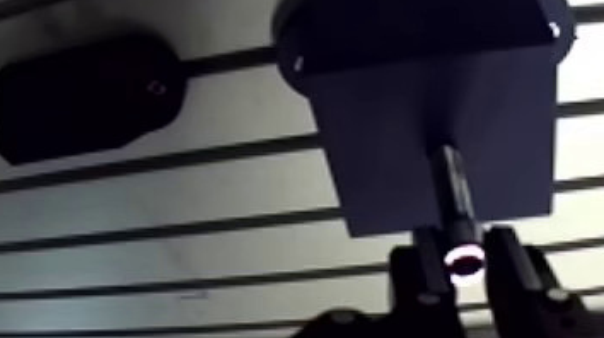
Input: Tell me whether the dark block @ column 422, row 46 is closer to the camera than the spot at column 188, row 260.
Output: Yes
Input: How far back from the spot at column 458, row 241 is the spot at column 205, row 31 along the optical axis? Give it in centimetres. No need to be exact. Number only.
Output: 9
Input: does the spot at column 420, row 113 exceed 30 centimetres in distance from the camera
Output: No
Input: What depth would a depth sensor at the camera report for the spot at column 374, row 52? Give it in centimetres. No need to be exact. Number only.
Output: 19
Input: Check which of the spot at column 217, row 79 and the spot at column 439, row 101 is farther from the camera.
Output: spot at column 217, row 79
